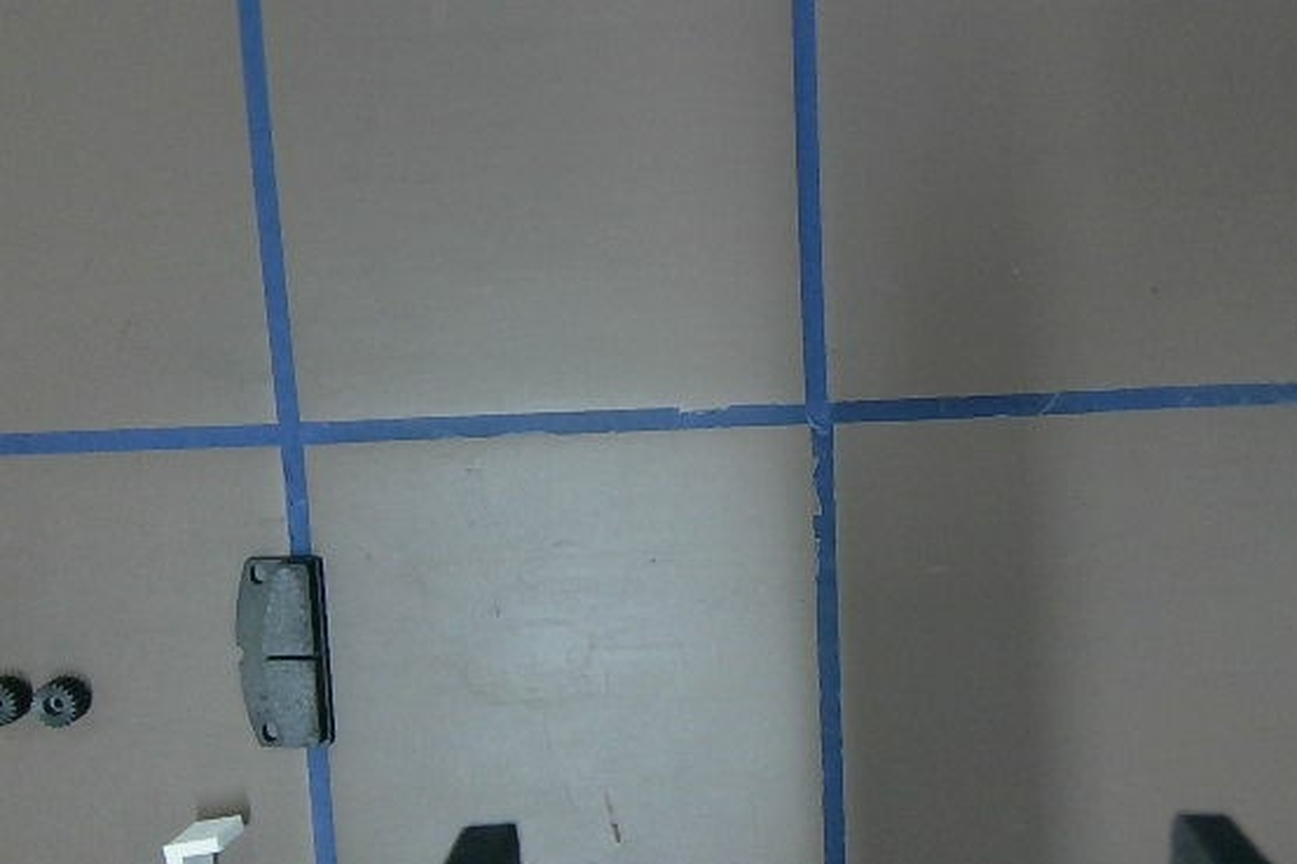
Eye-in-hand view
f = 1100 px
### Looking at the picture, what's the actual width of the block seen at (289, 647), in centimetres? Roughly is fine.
4 centimetres, roughly.

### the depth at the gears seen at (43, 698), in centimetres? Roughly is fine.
51 centimetres or so.

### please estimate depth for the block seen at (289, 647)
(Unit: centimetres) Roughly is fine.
The camera is 50 centimetres from the block seen at (289, 647).

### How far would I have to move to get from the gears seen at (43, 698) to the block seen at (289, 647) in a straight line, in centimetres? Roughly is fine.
Somewhere around 12 centimetres.

